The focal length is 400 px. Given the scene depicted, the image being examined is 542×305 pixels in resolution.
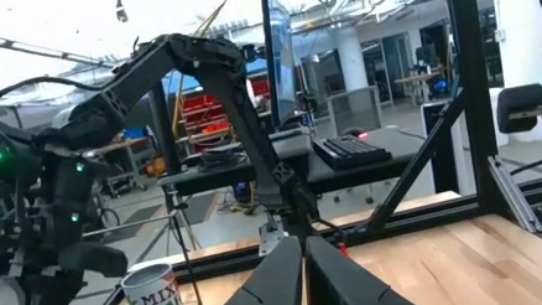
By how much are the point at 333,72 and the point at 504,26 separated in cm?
180.2

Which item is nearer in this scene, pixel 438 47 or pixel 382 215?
pixel 382 215

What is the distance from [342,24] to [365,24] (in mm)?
275

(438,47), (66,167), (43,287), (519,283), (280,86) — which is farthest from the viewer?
(438,47)

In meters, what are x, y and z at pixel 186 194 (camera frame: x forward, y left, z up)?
(1.204, 0.257, -0.127)

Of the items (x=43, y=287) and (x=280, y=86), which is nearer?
(x=43, y=287)

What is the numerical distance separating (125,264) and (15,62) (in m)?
5.345

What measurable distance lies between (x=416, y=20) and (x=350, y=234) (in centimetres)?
467.2

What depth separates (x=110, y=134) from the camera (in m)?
0.483

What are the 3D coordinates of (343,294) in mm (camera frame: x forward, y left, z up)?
(70, -13, -25)

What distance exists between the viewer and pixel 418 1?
4813mm

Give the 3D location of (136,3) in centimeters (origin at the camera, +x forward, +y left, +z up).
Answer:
(467.5, 153.6, 169.3)

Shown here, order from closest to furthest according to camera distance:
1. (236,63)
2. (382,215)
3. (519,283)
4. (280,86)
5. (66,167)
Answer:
(66,167), (519,283), (236,63), (382,215), (280,86)

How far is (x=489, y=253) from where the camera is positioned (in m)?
0.605

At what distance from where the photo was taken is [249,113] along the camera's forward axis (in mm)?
675

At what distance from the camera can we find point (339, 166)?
1.144 m

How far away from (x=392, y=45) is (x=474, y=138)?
443.0cm

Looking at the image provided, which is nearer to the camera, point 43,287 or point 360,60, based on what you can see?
point 43,287

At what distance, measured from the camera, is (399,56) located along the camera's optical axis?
4854 mm

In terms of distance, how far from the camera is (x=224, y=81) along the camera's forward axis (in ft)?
2.098

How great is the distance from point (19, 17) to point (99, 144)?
16.442ft

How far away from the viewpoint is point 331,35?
4.849 meters

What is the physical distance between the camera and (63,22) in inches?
184.78
